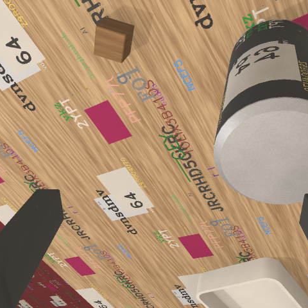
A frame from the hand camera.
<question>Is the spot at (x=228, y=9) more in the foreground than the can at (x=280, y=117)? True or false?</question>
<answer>false</answer>
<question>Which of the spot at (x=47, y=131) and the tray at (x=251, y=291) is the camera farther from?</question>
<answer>the tray at (x=251, y=291)</answer>
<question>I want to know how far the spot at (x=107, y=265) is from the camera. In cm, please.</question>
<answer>48.8 centimeters</answer>
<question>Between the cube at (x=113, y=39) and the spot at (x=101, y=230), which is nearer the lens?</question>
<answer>the cube at (x=113, y=39)</answer>
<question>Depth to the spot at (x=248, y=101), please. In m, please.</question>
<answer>0.156 meters</answer>
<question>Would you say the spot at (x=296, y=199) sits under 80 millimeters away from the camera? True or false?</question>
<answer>false</answer>
